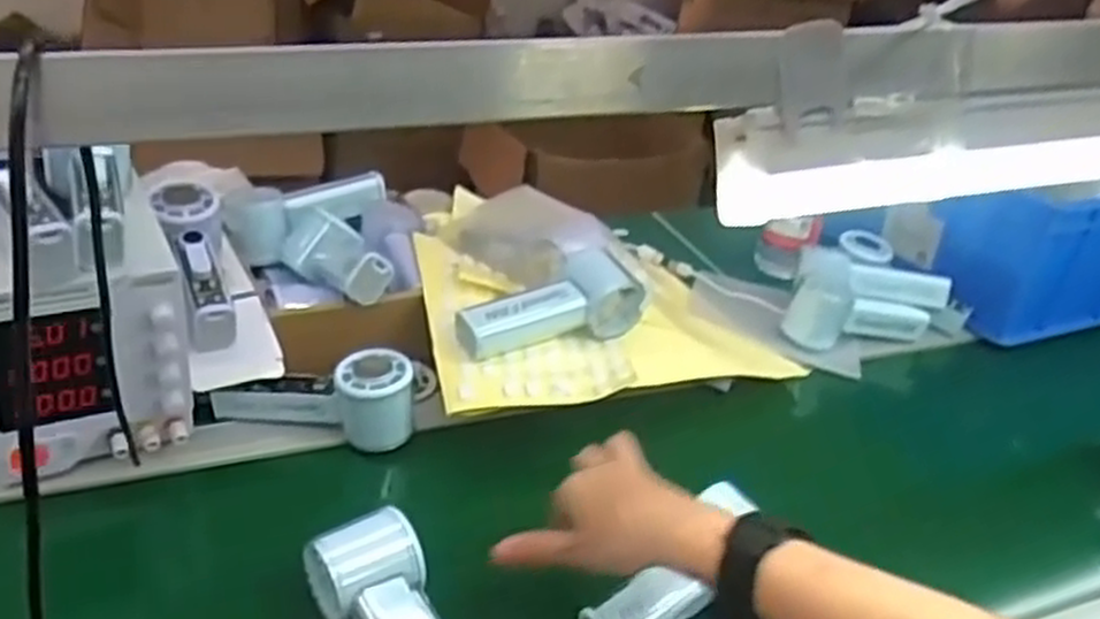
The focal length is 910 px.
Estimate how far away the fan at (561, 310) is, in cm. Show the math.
Edges: (456, 316), (644, 286)
Physical size ≈ 15.3 cm
Apparent size = √((644 - 456)² + (316 - 286)²) = 190 px
Distance = focal length · physical size / apparent size = 910 · 15.3 / 190 = 73.3 cm
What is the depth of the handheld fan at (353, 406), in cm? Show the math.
Edges: (210, 399), (414, 399)
Physical size ≈ 15.4 cm
Apparent size = 414 - 210 = 204 px
Distance = focal length · physical size / apparent size = 910 · 15.4 / 204 = 68.7 cm
